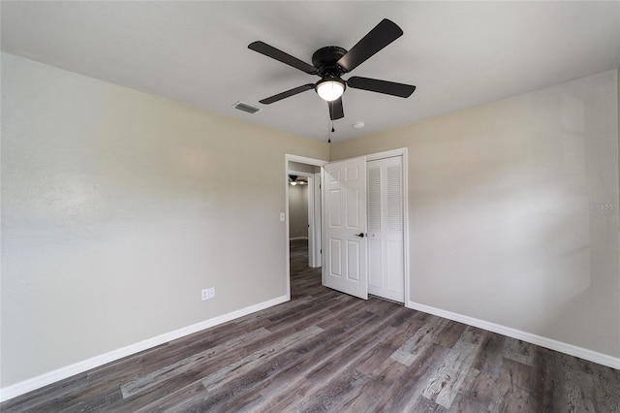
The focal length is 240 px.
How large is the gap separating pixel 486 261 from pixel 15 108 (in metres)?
4.53

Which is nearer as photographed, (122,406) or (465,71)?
(122,406)

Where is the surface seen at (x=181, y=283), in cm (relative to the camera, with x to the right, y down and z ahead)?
(-140, 84, 259)

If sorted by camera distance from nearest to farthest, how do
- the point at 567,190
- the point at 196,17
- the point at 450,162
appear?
1. the point at 196,17
2. the point at 567,190
3. the point at 450,162

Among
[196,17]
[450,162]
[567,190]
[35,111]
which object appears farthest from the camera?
[450,162]

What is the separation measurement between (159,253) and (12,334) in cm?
107

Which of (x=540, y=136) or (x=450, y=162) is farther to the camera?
(x=450, y=162)

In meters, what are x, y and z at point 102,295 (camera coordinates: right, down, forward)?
(-1.87, 0.80, 2.14)

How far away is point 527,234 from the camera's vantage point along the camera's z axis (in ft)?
7.96

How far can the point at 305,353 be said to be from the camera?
226 centimetres

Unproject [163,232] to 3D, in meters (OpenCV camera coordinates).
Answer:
(-1.53, 0.27, 2.47)

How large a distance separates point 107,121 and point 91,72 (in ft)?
1.30

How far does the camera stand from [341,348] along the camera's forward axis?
2342mm

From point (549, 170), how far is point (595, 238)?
695mm

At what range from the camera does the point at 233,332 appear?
267 cm

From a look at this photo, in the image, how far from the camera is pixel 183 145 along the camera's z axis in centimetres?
262

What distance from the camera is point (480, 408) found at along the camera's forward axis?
1627 millimetres

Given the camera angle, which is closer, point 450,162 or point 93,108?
point 93,108

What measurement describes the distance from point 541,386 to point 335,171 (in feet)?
10.6

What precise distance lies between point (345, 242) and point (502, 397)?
2410mm

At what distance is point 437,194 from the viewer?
303 centimetres

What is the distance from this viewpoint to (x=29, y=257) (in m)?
1.85

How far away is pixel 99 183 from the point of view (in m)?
2.14
